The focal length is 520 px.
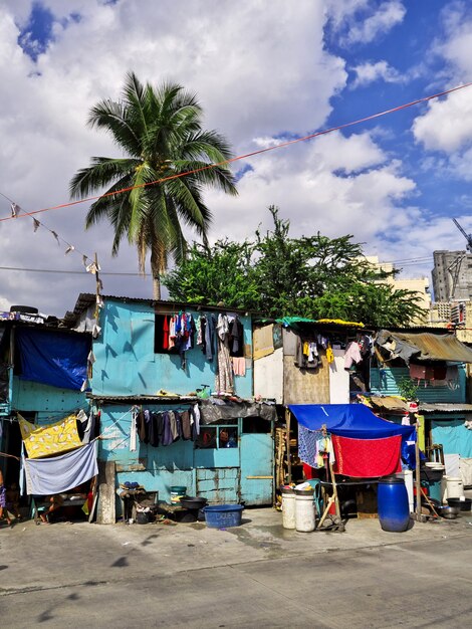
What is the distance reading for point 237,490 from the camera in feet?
52.7

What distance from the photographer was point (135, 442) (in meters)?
14.6

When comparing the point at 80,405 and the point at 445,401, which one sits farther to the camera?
the point at 445,401

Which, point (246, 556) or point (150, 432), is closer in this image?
point (246, 556)

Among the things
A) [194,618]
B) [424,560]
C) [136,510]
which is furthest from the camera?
[136,510]

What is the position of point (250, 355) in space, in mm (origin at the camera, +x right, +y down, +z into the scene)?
(493, 1378, 17641)

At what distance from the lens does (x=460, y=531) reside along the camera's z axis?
1323 cm

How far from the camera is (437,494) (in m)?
16.6

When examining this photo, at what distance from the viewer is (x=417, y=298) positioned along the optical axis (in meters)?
29.4

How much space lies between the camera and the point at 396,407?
1773cm

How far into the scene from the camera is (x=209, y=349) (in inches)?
658

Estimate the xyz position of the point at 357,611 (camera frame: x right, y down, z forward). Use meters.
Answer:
(1.74, 4.26, 7.47)

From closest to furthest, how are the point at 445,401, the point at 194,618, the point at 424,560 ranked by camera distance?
the point at 194,618
the point at 424,560
the point at 445,401

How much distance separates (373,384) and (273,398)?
15.9ft

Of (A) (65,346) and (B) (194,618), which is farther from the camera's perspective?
(A) (65,346)

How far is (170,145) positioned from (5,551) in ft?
51.6

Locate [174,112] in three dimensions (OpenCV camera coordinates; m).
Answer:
(-2.55, -8.36, 21.52)

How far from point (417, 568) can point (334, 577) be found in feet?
5.89

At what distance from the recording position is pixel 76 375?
15859 mm

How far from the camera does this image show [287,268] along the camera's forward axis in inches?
1178

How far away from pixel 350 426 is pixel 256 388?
351 cm

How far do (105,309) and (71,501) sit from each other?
544 centimetres

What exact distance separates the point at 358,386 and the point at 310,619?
1255 cm
